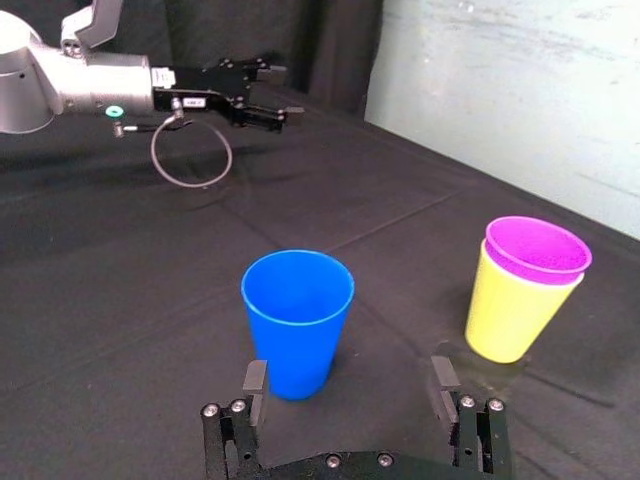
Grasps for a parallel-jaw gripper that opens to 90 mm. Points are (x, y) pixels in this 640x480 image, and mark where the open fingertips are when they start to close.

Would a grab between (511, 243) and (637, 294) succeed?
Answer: No

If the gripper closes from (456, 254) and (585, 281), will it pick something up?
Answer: Yes

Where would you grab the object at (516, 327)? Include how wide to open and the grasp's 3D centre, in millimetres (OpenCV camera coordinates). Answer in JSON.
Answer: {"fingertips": [[462, 252], [588, 303]], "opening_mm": 85, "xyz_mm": [136, 20, 269]}

